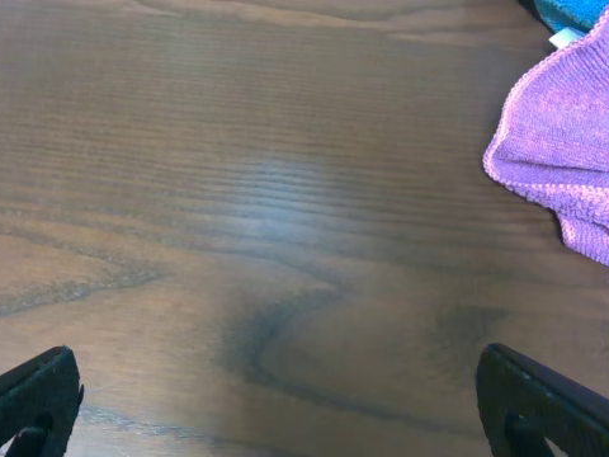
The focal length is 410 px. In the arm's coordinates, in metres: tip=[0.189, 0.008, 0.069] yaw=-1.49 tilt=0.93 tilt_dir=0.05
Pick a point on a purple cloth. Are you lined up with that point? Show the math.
Purple cloth: pixel (584, 152)
Going straight down, the gripper lands at: (265, 409)
Error right in the picture ≈ 0.154 m
Error up in the picture ≈ 0.113 m
Picture right, in the arm's axes = (cos(yaw), sin(yaw)) = (cos(-1.49), sin(-1.49)) = (0.081, -0.997)
Picture up, in the arm's axes = (-sin(yaw), cos(yaw)) = (0.997, 0.081)
Move = error right · picture right + error up · picture up = 0.154 · (0.081, -0.997) + 0.113 · (0.997, 0.081) = (0.125, -0.144) m
New position = tip + move = (0.189, 0.008) + (0.125, -0.144) = (0.314, -0.136) m
Length of the move = √(0.125² + (-0.144)²) = 0.191 m
Lined up (within 0.02 m)? 0.191 ≥ 0.02, so no
